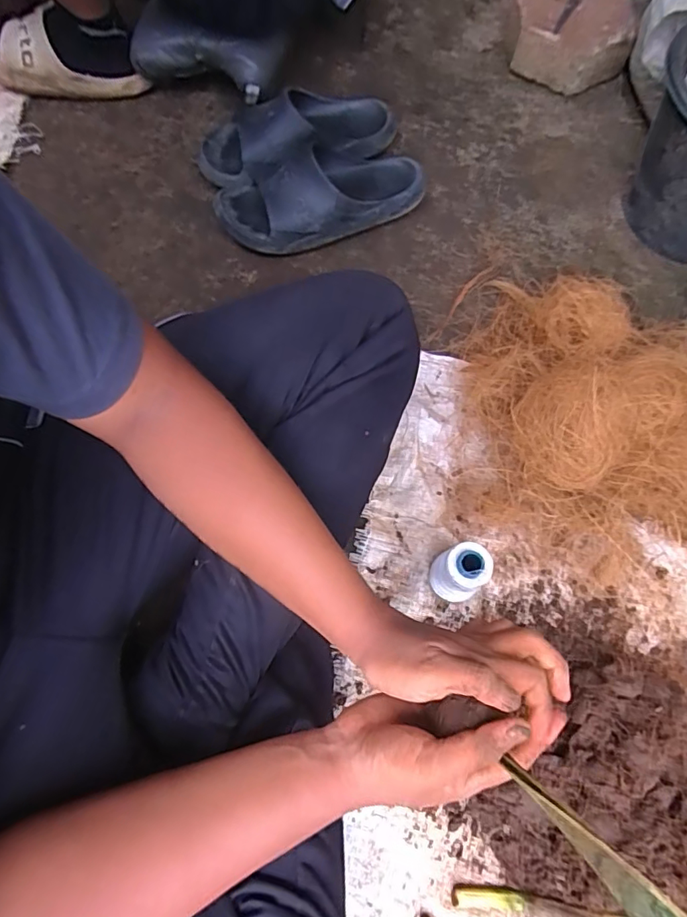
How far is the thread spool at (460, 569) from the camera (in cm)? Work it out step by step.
Edges: (428, 572), (493, 572)
True span: about 6.8 cm
Apparent span = 493 - 428 = 65 px
Focal length: about 500 px
Distance from the camera = focal length * true span / apparent span = 500 * 6.8 / 65 = 52.3 cm
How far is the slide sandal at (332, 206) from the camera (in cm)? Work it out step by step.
Edges: (223, 228), (413, 159)
True span: about 29.2 cm
Apparent span = sqrt((413 - 223)^2 + (228 - 159)^2) = 202 px
Distance from the camera = focal length * true span / apparent span = 500 * 29.2 / 202 = 72.3 cm
